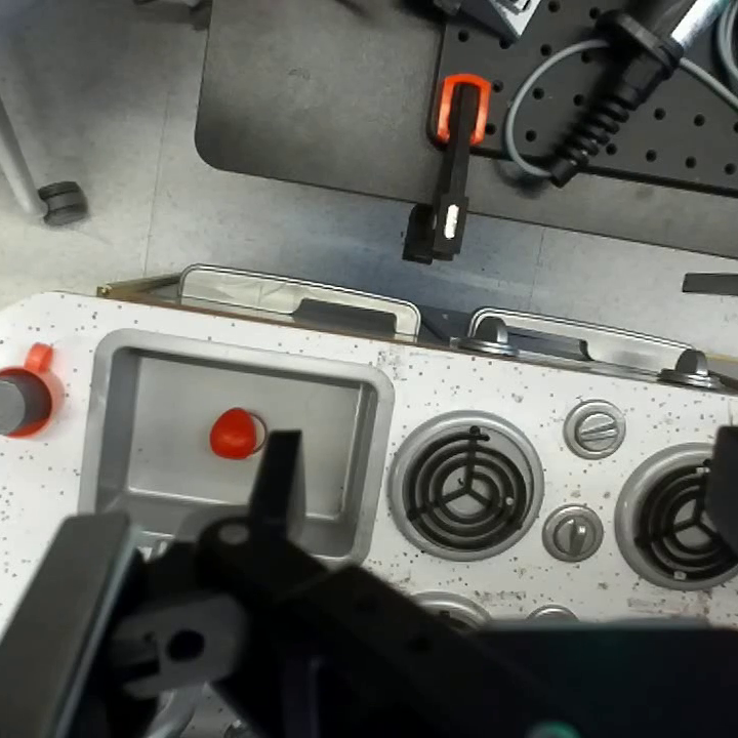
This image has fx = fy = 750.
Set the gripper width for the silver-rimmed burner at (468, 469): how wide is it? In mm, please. Approximately 134 millimetres.
